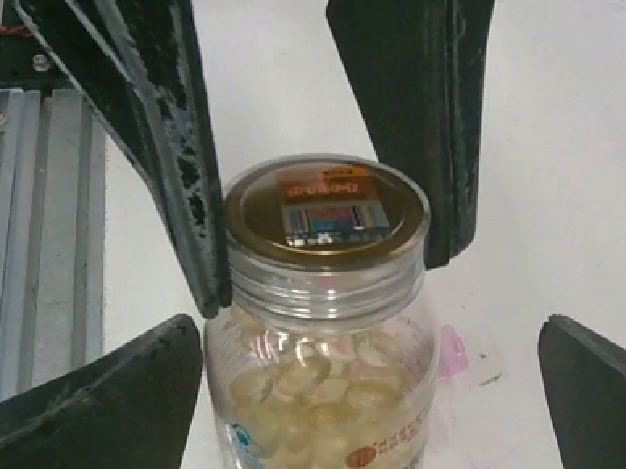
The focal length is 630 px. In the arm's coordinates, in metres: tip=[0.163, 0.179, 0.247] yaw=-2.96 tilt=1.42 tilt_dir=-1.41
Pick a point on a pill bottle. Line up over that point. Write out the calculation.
Pill bottle: at (320, 356)
Going straight down, the gripper lands at: (372, 330)
Offset right in the image ≈ -0.012 m
Offset up in the image ≈ -0.018 m
Image right, in the arm's axes = (cos(yaw), sin(yaw)) = (cos(-2.96), sin(-2.96)) = (-0.984, -0.181)
Image up, in the arm's axes = (-sin(yaw), cos(yaw)) = (0.181, -0.984)
Move = offset right × image right + offset up × image up = -0.012 × (-0.984, -0.181) + (-0.018) × (0.181, -0.984) = (0.009, 0.020) m
New position = tip + move = (0.163, 0.179) + (0.009, 0.020) = (0.172, 0.199) m
Length of the move = √(0.009² + 0.020²) = 0.022 m
Lined up before moving (within 0.02 m)? 0.022 ≥ 0.02, so no
